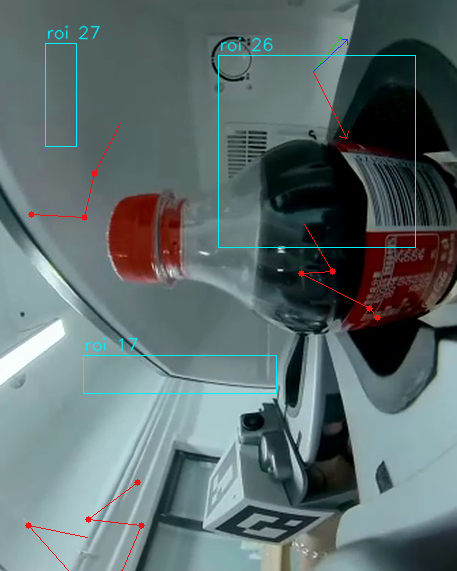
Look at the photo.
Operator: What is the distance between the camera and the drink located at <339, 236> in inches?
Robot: Around 2.4 inches.
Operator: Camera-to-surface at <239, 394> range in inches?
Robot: Around 108.8 inches.
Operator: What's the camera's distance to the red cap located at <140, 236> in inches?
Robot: Estimated at 2.9 inches.
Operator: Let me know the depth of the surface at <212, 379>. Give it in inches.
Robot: It's 10.6 inches away.
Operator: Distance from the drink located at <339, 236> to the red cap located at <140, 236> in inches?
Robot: About 2.8 inches apart.
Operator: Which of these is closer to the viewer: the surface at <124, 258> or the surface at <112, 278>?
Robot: Closer: the surface at <124, 258>
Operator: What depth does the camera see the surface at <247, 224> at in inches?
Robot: Looks like 2.8 inches.
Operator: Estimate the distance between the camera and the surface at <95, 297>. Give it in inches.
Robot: Maybe 4.3 inches.
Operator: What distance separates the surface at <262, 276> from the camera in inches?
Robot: The depth is 2.9 inches.
